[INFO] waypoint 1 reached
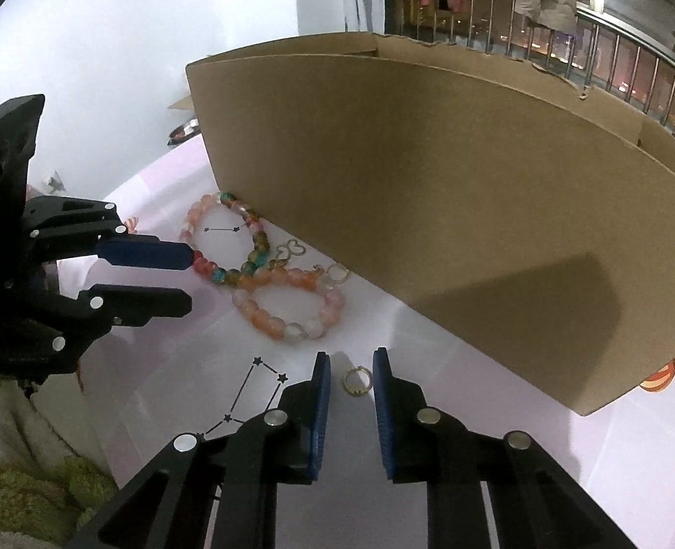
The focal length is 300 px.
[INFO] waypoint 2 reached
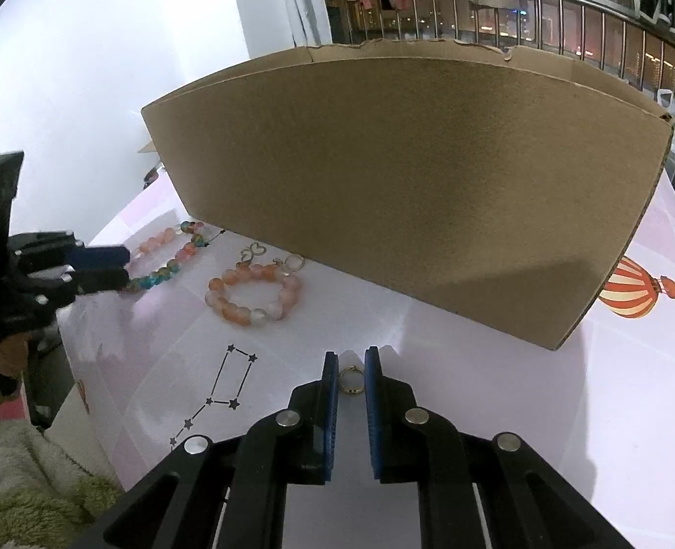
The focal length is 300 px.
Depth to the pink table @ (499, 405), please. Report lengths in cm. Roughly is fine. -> about 10 cm
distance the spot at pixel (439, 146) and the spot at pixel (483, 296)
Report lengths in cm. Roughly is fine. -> about 7 cm
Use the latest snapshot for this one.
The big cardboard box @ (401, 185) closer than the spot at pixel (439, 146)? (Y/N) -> N
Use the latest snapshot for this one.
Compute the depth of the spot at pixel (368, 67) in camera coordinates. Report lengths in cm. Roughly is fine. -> about 7 cm
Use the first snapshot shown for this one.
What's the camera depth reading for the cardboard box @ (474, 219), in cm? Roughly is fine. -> about 9 cm
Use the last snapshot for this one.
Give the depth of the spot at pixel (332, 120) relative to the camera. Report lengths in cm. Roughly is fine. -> about 10 cm
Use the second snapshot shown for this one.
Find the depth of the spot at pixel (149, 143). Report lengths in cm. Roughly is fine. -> about 121 cm
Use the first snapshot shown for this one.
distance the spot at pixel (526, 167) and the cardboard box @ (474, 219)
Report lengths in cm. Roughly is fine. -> about 3 cm
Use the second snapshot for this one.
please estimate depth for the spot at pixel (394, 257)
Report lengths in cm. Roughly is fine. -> about 14 cm
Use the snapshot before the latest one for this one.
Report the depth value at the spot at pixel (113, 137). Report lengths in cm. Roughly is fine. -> about 107 cm
